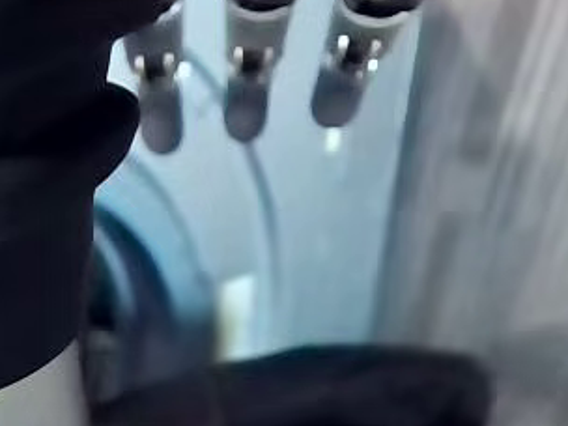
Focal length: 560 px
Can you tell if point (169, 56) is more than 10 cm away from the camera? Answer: Yes.
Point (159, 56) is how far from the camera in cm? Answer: Roughly 17.2 cm.
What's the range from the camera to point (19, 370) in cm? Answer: Roughly 7.0 cm.
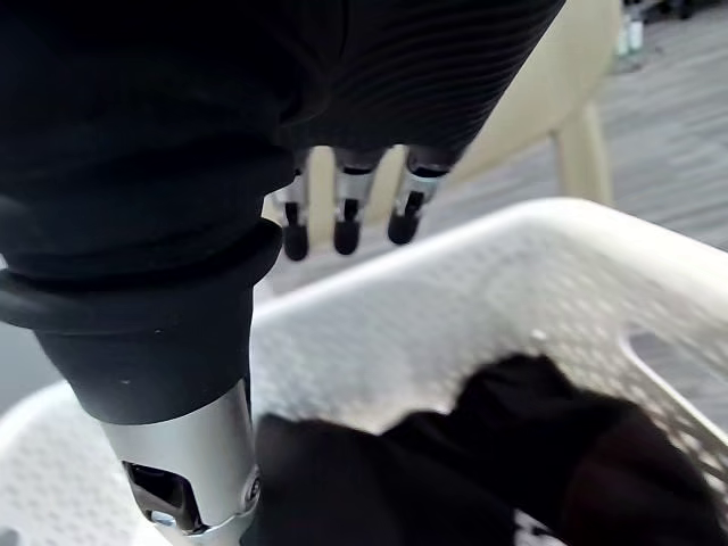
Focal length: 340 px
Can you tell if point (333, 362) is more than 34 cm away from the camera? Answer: No.
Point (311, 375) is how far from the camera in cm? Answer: Roughly 24.6 cm.
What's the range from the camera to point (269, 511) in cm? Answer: Roughly 18.7 cm.
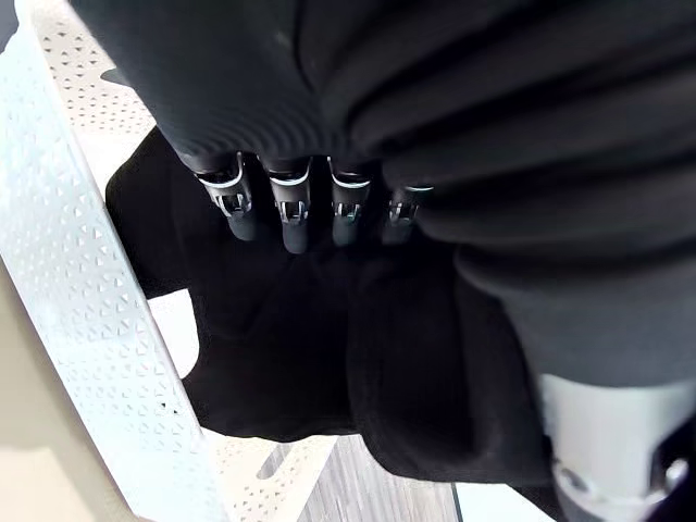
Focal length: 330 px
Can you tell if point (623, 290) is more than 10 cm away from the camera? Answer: No.
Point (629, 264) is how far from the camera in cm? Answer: Roughly 6.2 cm.
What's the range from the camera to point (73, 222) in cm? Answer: Roughly 16.5 cm.
